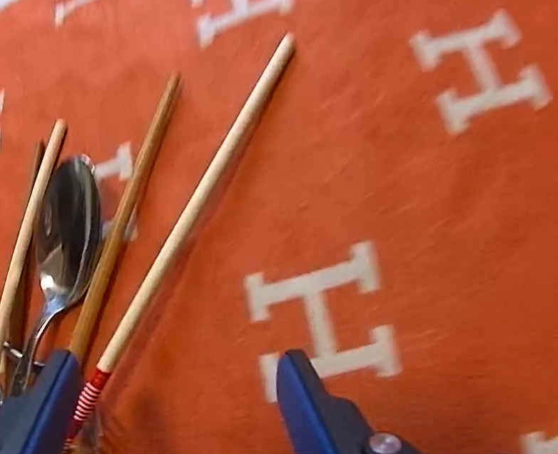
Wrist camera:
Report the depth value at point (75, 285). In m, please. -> 0.16 m
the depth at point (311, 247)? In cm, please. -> 15 cm
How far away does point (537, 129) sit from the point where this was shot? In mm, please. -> 140 mm
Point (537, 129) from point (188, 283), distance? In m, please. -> 0.15 m
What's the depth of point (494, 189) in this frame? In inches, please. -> 6 in
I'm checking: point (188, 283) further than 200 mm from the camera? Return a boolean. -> false
